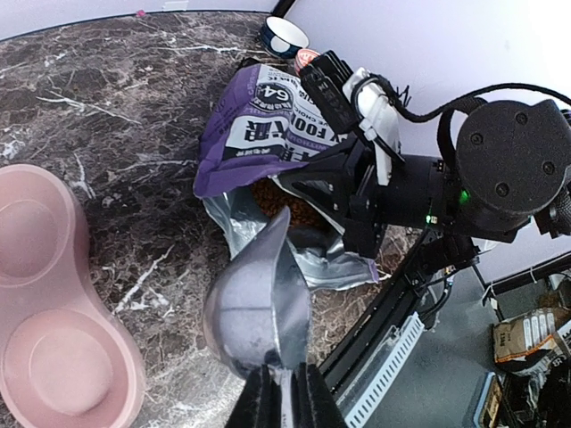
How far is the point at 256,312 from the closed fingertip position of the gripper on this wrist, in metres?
0.024

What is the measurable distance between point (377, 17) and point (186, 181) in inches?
24.93

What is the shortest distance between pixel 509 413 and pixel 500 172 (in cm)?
88.1

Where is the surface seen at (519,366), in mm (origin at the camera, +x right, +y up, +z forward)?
(644, -404, 567)

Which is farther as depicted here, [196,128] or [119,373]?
[196,128]

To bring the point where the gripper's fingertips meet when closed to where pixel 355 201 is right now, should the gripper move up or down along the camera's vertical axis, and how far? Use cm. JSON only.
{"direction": "up", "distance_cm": 6.3}

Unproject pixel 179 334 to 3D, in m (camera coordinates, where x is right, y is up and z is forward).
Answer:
(-0.110, -0.134, 0.314)

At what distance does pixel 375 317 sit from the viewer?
1.538 feet

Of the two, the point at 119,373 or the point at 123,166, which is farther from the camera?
the point at 123,166

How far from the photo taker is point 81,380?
0.235m

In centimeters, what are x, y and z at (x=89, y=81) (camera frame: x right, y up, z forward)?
(-28.7, 20.4, 37.7)

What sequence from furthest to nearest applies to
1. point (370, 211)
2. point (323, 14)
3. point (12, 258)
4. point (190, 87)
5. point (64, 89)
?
point (323, 14), point (190, 87), point (64, 89), point (12, 258), point (370, 211)

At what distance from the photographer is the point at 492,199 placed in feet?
0.368

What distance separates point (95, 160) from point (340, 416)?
1.290ft

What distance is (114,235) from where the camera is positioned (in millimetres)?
321

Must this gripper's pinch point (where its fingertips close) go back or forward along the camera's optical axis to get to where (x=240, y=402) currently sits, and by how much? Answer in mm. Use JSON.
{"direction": "back", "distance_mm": 25}

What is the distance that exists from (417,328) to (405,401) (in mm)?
142

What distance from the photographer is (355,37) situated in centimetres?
70.1

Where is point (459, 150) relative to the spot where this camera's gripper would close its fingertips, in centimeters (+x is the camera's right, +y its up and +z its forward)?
(8.1, 8.4, 2.8)

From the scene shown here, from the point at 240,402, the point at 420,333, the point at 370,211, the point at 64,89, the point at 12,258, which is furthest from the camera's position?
the point at 420,333

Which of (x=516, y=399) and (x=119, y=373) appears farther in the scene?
(x=516, y=399)

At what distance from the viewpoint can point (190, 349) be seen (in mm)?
313

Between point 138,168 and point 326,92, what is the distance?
0.936ft

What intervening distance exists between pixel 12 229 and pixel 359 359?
19.33 inches

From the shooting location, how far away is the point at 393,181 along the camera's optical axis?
204 mm

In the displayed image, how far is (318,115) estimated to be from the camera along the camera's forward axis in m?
0.369

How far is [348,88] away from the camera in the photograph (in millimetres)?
173
